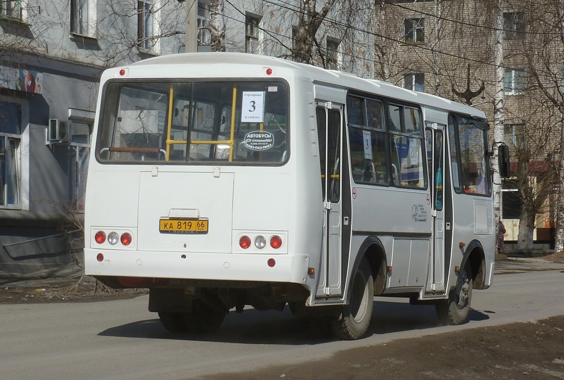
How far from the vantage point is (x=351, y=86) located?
10055mm

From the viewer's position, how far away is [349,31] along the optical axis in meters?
23.7

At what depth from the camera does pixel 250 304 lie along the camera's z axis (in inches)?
385

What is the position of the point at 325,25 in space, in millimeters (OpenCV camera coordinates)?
(1110, -4250, 24219)

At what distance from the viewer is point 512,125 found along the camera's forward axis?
42.3 m

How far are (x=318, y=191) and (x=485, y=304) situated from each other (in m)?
7.92

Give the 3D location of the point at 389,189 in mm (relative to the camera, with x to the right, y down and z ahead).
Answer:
(1219, -6, 10688)

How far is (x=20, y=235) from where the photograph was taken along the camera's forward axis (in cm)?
2058

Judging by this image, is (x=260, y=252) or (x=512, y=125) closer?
(x=260, y=252)

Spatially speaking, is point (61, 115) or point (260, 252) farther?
point (61, 115)

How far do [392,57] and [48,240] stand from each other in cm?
1517

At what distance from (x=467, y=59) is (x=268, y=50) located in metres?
9.77

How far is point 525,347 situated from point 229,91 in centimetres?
426

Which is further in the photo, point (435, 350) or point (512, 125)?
point (512, 125)

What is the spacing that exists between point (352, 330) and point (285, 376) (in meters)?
2.56

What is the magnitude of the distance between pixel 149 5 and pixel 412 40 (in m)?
17.7

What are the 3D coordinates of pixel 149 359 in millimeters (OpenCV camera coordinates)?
(-1194, 1527, 8469)

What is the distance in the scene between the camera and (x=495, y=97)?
3250 centimetres

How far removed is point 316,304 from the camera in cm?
917

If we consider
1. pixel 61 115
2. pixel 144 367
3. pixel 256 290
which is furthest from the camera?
pixel 61 115

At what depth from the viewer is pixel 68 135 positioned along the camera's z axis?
21359mm

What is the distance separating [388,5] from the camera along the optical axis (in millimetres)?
27453

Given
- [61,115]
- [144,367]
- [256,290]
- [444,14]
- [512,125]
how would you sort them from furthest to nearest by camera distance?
[512,125]
[444,14]
[61,115]
[256,290]
[144,367]
